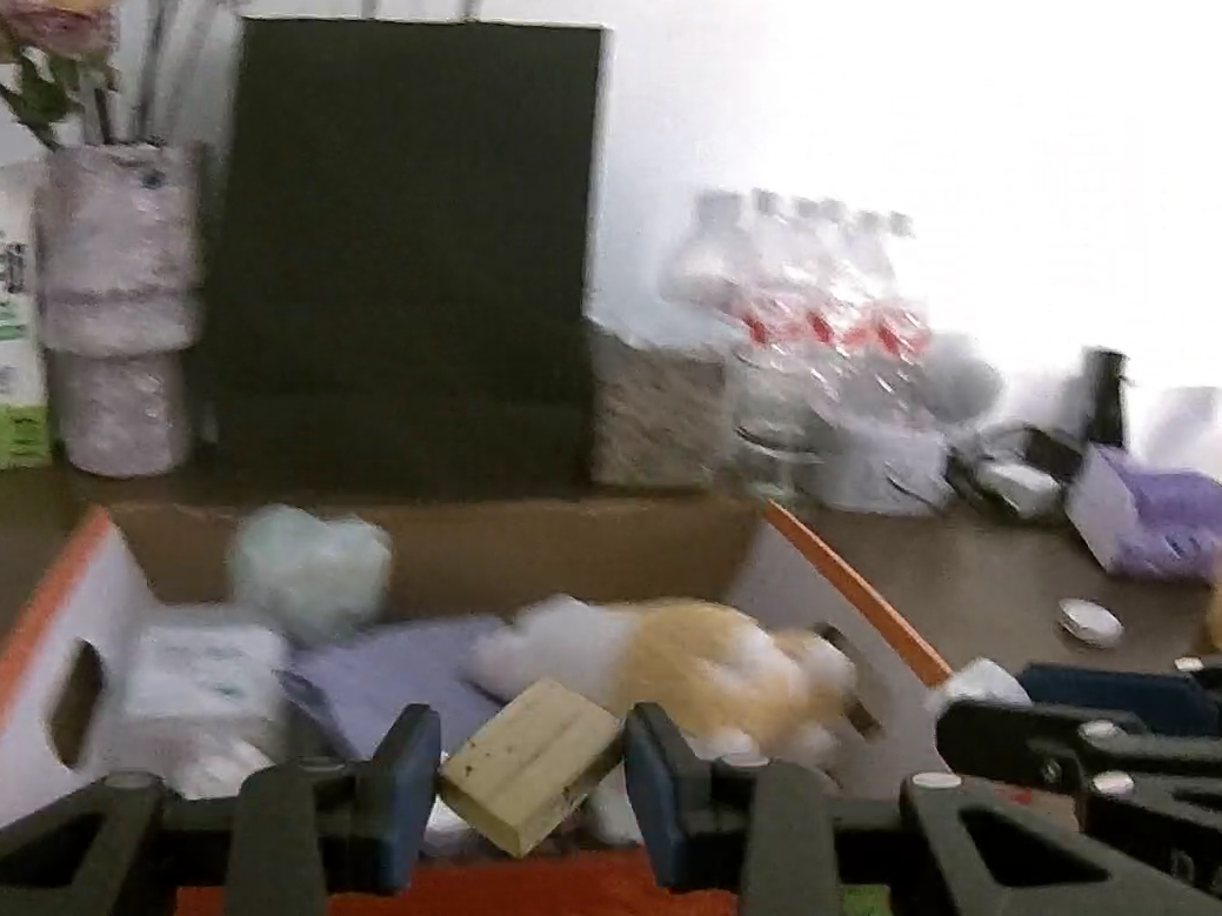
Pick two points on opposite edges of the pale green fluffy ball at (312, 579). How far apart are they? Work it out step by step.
Actual span ≈ 7.0 cm
Edges: (226, 565), (387, 591)
Apparent span = sqrt((387 - 226)^2 + (591 - 565)^2) = 163 px
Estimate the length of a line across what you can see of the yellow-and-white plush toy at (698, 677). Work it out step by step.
Actual span ≈ 12.9 cm
Edges: (510, 622), (839, 718)
Apparent span = sqrt((839 - 510)^2 + (718 - 622)^2) = 343 px
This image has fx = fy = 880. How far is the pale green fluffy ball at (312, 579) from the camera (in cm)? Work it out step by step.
Depth = focal length * actual span / apparent span = 880 * 7.0 / 163 = 37.8 cm
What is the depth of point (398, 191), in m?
0.55
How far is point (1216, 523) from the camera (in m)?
0.54
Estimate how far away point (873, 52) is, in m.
0.64
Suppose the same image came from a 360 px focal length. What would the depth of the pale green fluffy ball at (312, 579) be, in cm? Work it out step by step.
Depth = focal length * actual span / apparent span = 360 * 7.0 / 163 = 15.5 cm
